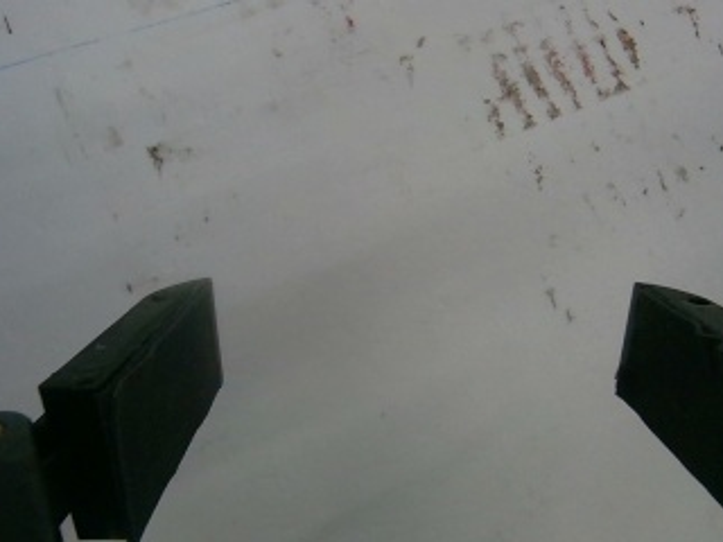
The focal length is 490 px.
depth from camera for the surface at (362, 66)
roughly 17.0cm
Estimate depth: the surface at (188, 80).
roughly 15.9cm
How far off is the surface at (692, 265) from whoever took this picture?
roughly 19.0cm
